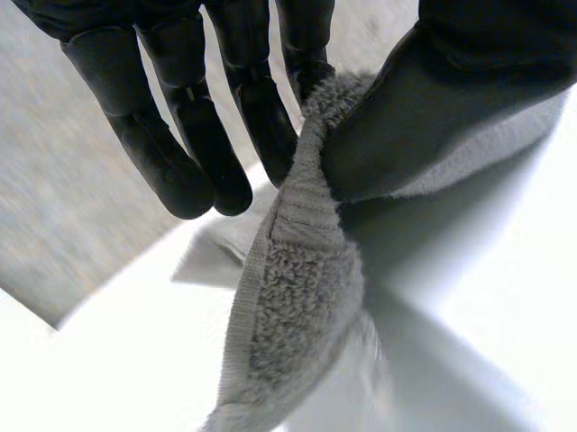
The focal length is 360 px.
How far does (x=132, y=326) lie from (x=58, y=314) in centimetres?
29.4

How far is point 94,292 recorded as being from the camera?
0.605m

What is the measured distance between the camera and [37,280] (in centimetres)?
57.1

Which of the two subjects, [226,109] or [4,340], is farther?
[226,109]

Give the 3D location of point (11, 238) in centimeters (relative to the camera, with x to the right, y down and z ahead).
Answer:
(-43.2, 3.1, 54.5)

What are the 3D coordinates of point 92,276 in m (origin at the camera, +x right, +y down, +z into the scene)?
(-0.336, 0.099, 0.600)

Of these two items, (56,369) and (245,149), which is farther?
(245,149)

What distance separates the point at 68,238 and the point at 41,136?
6.40 inches

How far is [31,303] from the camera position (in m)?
0.572

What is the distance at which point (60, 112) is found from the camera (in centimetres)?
52.7

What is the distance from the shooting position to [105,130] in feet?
1.815

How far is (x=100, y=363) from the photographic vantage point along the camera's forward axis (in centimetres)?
36.5

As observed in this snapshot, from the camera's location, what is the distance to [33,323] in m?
0.544

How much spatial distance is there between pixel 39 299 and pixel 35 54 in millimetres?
379

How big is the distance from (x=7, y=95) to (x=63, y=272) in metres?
0.278

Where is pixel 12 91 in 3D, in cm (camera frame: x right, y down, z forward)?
(-39.6, -18.3, 50.1)

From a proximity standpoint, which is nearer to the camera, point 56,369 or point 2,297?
point 56,369

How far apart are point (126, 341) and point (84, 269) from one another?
0.285 meters

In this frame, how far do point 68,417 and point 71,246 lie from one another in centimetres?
33.0

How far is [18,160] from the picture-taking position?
52.3 centimetres

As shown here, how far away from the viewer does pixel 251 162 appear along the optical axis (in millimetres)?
649
